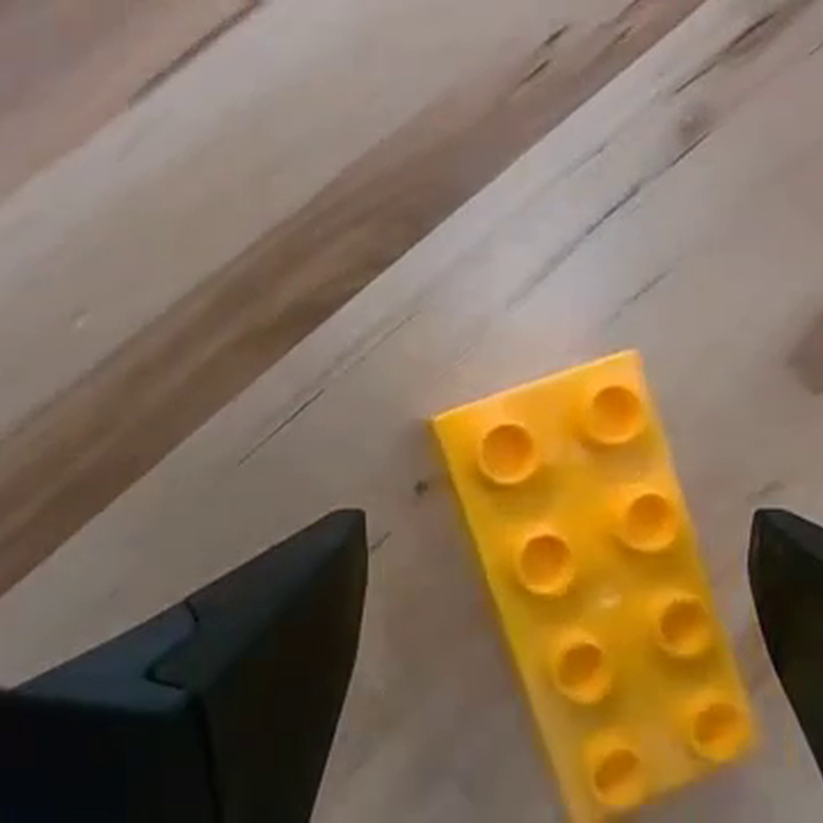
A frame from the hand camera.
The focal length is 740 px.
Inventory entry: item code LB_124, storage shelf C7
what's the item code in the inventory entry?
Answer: The item code is LB_124.
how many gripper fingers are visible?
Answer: Two gripper fingers are visible.
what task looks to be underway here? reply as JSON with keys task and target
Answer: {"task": "positioning the open gripper around an object, likely to grasp it", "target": "yellow toy brick"}
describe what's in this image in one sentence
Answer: A yellow studded toy brick lies on a wood-grain surface, with two dark gripper fingers coming in from the lower left and right edges.
